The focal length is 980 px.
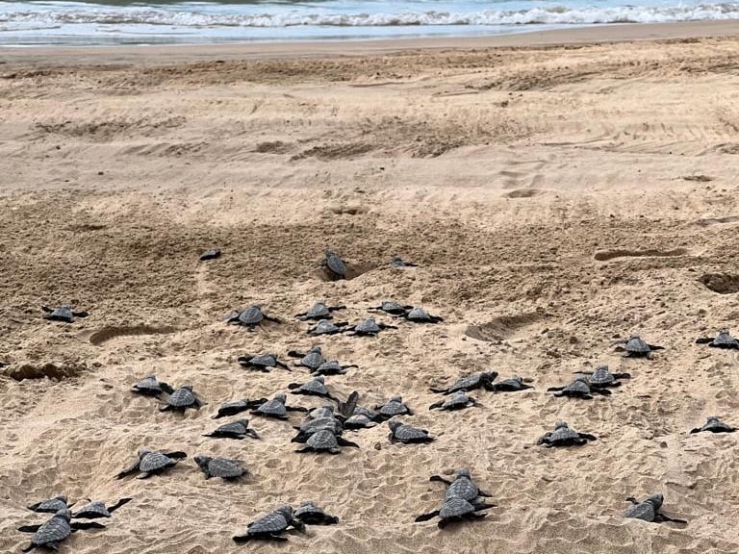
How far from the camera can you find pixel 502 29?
15.3m

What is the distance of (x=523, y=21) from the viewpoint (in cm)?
1614

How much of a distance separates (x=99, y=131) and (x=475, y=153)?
334 cm

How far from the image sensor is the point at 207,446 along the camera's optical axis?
3.84 metres

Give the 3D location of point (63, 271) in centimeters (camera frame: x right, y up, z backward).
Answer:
(-183, 3, -590)

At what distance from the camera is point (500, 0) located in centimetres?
1856

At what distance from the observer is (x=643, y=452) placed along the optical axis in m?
3.74

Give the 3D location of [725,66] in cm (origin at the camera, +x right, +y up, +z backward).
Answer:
(367, 217, -1016)

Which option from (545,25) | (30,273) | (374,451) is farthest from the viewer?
(545,25)

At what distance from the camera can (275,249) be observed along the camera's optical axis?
625 cm

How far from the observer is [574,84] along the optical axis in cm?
984

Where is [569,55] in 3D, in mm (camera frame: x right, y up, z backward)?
(2277, 2530, -11219)

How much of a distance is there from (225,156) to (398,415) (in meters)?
4.51

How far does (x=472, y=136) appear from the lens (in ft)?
27.9

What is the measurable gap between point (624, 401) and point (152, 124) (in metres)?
5.81

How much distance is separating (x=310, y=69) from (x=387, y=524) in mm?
7941

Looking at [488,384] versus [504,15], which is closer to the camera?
[488,384]

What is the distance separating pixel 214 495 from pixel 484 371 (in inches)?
59.9

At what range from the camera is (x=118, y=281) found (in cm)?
582

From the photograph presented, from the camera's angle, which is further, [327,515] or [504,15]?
[504,15]

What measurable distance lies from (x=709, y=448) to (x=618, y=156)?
459 centimetres

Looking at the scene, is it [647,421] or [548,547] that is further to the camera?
[647,421]

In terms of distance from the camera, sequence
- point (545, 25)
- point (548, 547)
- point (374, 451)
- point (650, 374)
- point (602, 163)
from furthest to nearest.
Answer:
point (545, 25), point (602, 163), point (650, 374), point (374, 451), point (548, 547)
